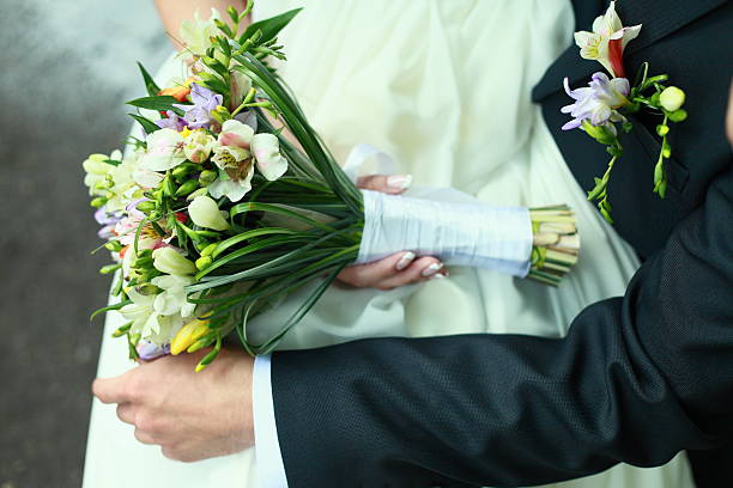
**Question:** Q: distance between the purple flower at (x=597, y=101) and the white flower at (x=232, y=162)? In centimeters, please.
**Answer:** ~22.9 centimeters

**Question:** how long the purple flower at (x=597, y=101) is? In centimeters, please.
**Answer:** ~4.8 centimeters

